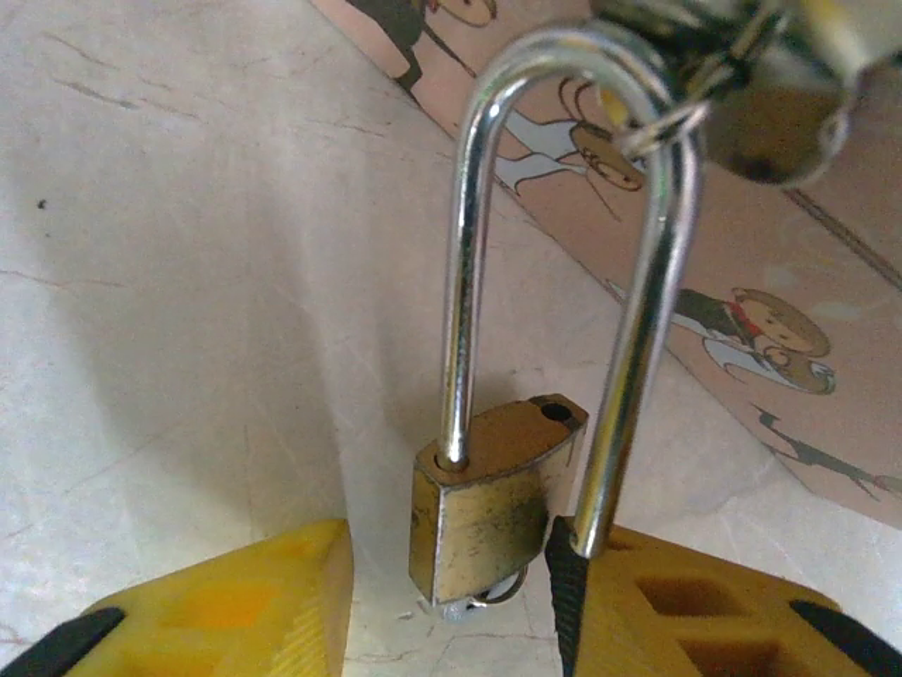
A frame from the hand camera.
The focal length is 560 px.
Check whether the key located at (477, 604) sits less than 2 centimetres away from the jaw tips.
Yes.
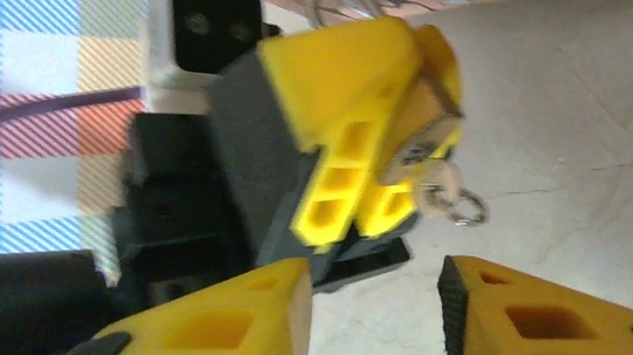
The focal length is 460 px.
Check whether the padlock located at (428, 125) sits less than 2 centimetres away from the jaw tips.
No.
